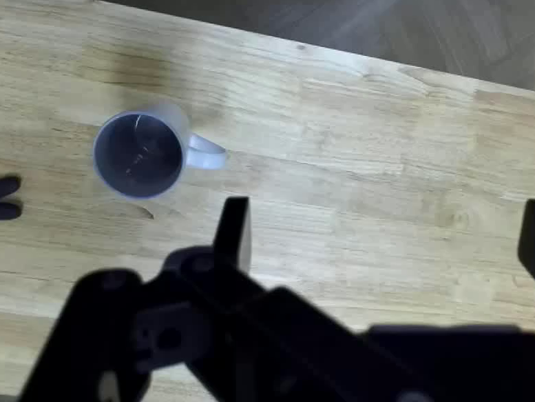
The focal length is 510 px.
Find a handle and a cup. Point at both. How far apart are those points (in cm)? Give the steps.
Handle: pixel (206, 154), depth: about 49.3 cm
Cup: pixel (145, 145), depth: about 57.9 cm
Gap in the image plane: about 8.6 cm
Depth gap = 57.9 - 49.3 = 8.6 cm
Distance = sqrt(gap in the image plane^2 + depth gap^2) = sqrt(8.6^2 + 8.6^2) = 12.2 cm
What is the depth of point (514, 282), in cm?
67.8
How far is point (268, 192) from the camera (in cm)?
61.6
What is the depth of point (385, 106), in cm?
60.0
